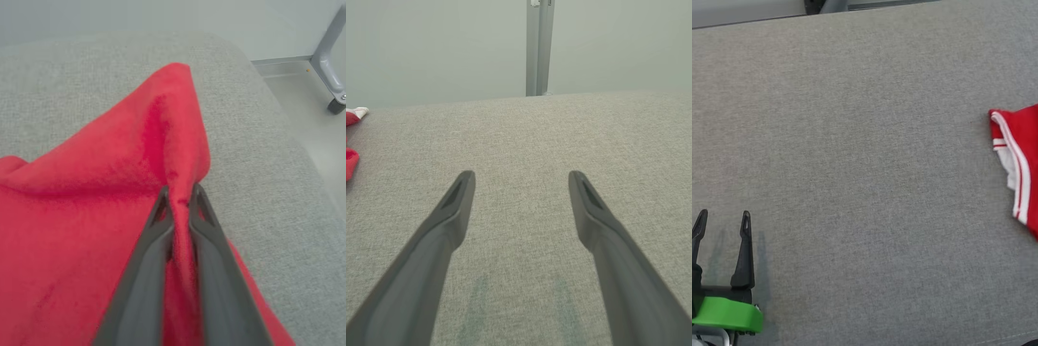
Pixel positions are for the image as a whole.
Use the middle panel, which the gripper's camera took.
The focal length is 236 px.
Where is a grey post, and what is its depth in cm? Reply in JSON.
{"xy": [538, 48], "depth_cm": 54.0}
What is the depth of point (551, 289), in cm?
14.0
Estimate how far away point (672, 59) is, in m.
0.640
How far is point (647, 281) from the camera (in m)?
0.062
